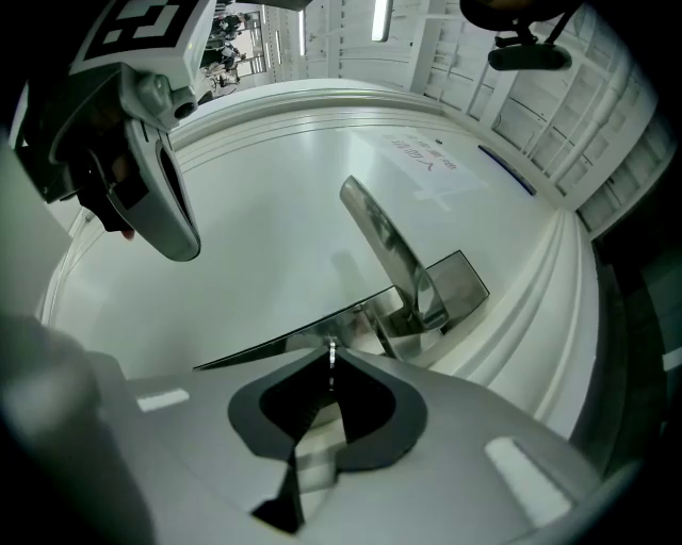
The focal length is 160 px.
From the look of it, the door handle seen at [384, 245] is 10.9 centimetres from the camera.
A string stretched from the door handle seen at [384, 245] to the lock plate seen at [356, 316] would measure 7.2 centimetres.
The scene depth at the point at [455, 219] is 21.8 centimetres.
The estimated depth of the lock plate seen at [356, 316] from the camera is 14.4 centimetres.
The point at [258, 232] has a depth from the camera of 18.8 centimetres.
Measured point to point, the point at [418, 210] and the point at [460, 333] are 17.6 centimetres apart.
Taking the point at [460, 333] as the reference, the point at [447, 219] is farther away by 7.6 centimetres.
